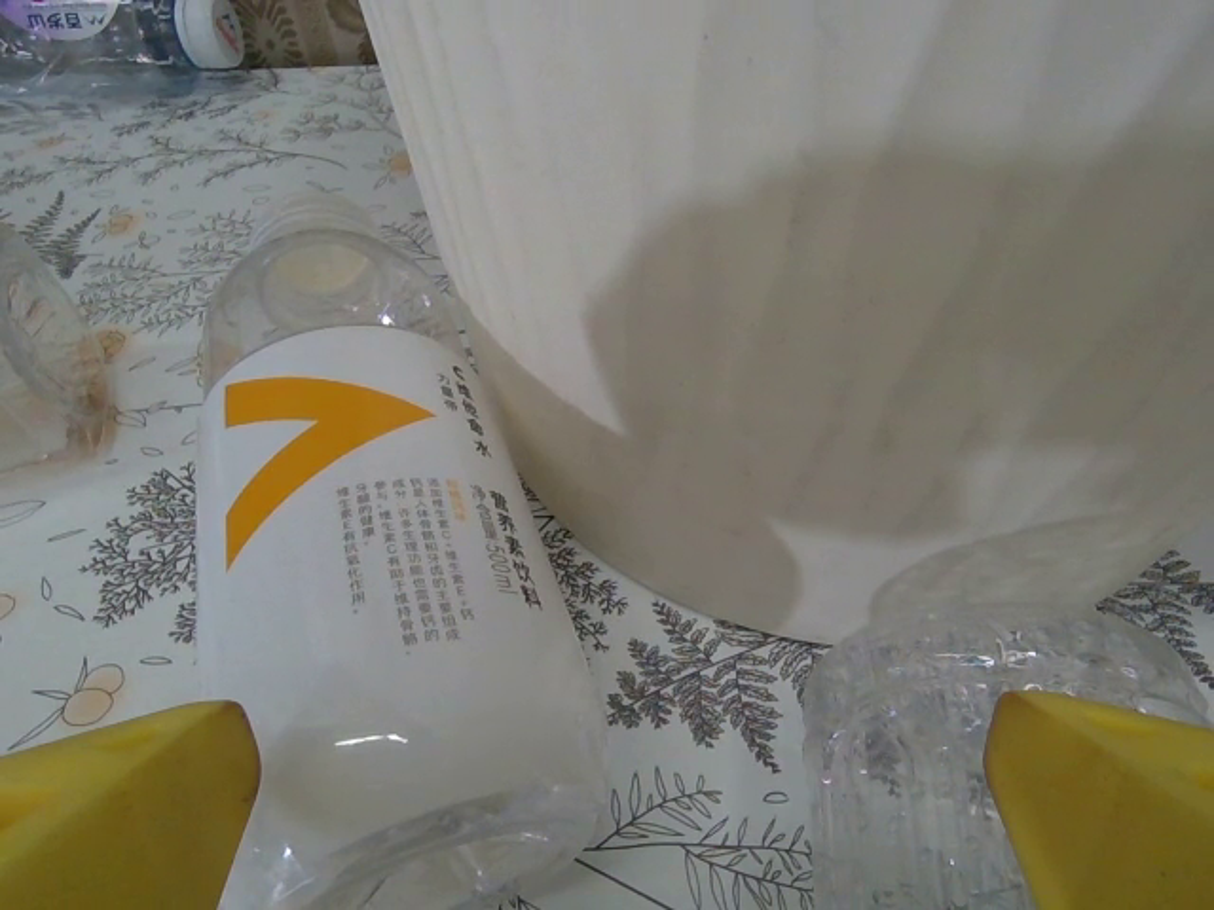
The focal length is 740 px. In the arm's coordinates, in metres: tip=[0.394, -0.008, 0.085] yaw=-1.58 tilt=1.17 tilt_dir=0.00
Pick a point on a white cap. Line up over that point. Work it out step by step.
White cap: pixel (209, 33)
Where the gripper would land: (630, 874)
Offset right in the picture ≈ -0.189 m
Offset up in the picture ≈ 0.351 m
Picture right, in the arm's axes = (cos(yaw), sin(yaw)) = (cos(-1.58), sin(-1.58)) = (-0.009, -1.000)
Picture up, in the arm's axes = (-sin(yaw), cos(yaw)) = (1.000, -0.009)
Move = offset right * picture right + offset up * picture up = -0.189 * (-0.009, -1.000) + 0.351 * (1.000, -0.009) = (0.353, 0.186) m
Goal = tip + move = (0.394, -0.008) + (0.353, 0.186) = (0.747, 0.178) m
Length of the move = sqrt(0.353^2 + 0.186^2) = 0.399 m
Lined up already (within 0.02 m)? 0.399 >= 0.02, so no
